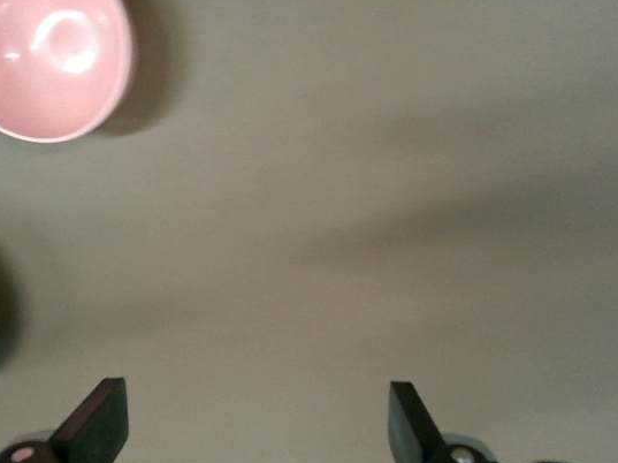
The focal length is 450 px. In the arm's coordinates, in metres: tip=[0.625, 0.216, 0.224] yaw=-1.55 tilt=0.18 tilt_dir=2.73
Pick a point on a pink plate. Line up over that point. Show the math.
Pink plate: at (29, 27)
Spot straight below the gripper: (296, 226)
Offset right in the picture: about -0.207 m
Offset up in the picture: about 0.163 m
Picture right, in the arm's axes = (cos(yaw), sin(yaw)) = (cos(-1.55), sin(-1.55)) = (0.021, -1.000)
Picture up, in the arm's axes = (-sin(yaw), cos(yaw)) = (1.000, 0.021)
Move = offset right * picture right + offset up * picture up = -0.207 * (0.021, -1.000) + 0.163 * (1.000, 0.021) = (0.159, 0.210) m
Target = tip + move = (0.625, 0.216) + (0.159, 0.210) = (0.784, 0.426) m
Distance to move = sqrt(0.159^2 + 0.210^2) = 0.263 m
Lined up to begin with (within 0.02 m)? 0.263 >= 0.02, so no
